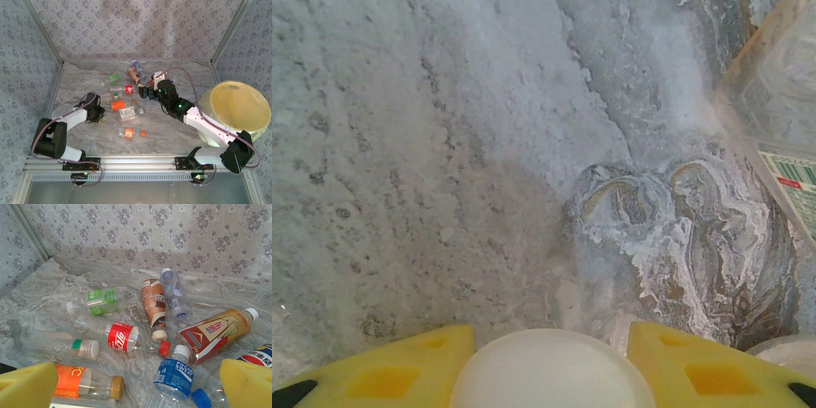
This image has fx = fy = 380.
How far away does the white cap at <553, 385> sit from the point where this was shot? No need to be exact. Say it as you would aloud. -> Seven centimetres
Please compute the straight-line distance between the white cap at <553, 385> and point <553, 23>. No need to be exact. Say it as you would aloud. -> Seven centimetres
How far back from the lens is point <510, 404>? No need to be exact. Say it as you would aloud. -> Seven centimetres
Depth of point <499, 132> from the viewer? No need to be exact. Say it as you would aloud. -> Eight centimetres
Find the real distance, not the image one, between point <303, 155> and point <501, 378>. No need to be exact. Say it as you would aloud. -> Five centimetres
Need depth of point <553, 23> from the camera. No need to be exact. Say it as you would aloud. -> Eight centimetres
Work out how far point <501, 378> is from the camera's viewpoint. No need to be exact. Say it as you would aloud. -> Seven centimetres
